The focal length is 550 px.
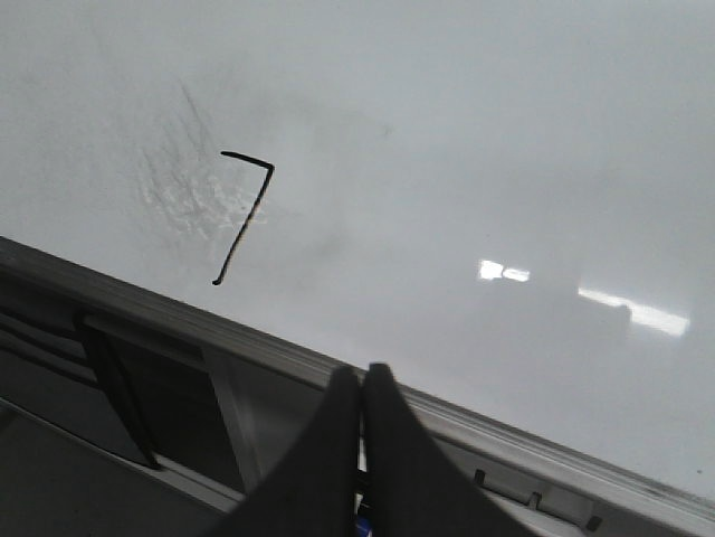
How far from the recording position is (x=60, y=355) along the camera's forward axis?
0.55 meters

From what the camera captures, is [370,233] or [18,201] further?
[18,201]

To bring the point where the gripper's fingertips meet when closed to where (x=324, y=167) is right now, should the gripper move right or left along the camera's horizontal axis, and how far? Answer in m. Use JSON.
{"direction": "left", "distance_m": 0.022}

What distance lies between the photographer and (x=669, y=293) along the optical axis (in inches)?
10.15

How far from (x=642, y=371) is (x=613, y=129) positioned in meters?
0.12

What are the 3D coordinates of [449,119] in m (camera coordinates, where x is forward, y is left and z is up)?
(0.288, -0.046, 0.072)

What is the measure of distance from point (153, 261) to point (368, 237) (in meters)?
0.15

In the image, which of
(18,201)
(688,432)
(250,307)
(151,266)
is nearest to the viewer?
(688,432)

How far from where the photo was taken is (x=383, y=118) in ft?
0.99

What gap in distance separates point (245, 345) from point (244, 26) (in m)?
0.19

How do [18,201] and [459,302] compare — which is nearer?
[459,302]

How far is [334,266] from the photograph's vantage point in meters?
0.31

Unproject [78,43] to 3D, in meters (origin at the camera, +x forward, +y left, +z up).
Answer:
(0.367, 0.189, 0.142)

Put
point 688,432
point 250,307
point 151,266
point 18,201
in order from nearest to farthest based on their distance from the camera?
point 688,432, point 250,307, point 151,266, point 18,201

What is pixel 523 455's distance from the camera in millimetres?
278

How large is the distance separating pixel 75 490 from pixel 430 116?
3.855 ft

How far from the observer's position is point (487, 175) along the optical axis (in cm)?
28.3

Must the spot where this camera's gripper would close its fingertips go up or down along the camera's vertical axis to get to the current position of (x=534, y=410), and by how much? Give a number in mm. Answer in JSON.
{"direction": "down", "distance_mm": 46}

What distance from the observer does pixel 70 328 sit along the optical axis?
1.678 ft

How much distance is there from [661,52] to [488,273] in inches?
5.07

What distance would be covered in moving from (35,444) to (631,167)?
1335 mm

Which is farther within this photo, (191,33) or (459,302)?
(191,33)

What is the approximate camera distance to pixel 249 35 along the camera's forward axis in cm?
32.5

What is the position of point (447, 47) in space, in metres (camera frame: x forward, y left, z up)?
(0.286, -0.044, 0.109)

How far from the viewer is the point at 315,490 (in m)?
0.07

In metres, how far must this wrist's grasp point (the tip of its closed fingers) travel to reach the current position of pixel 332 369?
0.20

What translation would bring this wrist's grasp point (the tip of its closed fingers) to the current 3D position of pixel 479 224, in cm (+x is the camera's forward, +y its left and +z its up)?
(16.8, -6.1, 4.9)
